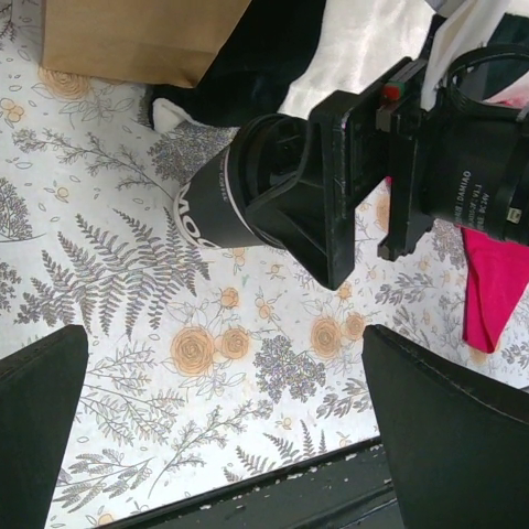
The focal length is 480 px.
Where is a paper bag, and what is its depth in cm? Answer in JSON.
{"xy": [142, 41], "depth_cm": 32.5}
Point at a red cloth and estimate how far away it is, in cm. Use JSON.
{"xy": [501, 261], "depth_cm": 63.8}
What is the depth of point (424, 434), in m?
0.103
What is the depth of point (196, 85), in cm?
39.3
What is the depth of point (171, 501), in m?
0.364
